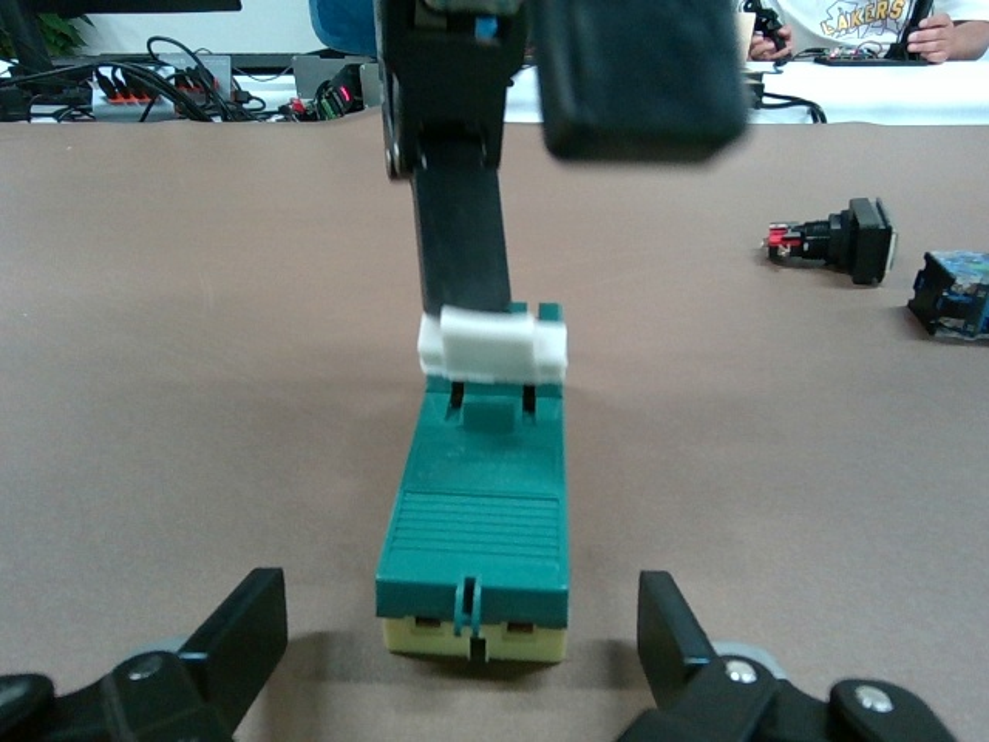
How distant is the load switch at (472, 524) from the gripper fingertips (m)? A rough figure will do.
0.03 m.
